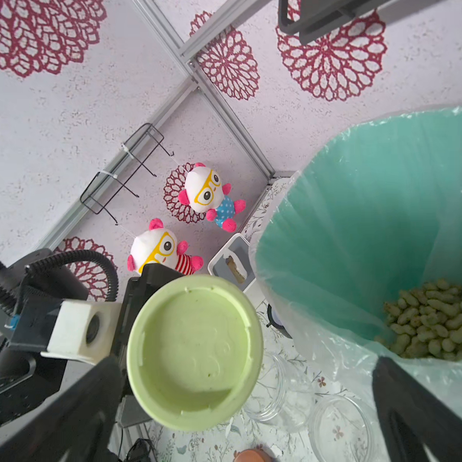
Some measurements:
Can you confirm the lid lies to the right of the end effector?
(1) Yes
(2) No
(2) No
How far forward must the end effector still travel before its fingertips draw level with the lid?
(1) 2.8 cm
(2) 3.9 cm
(2) 3.9 cm
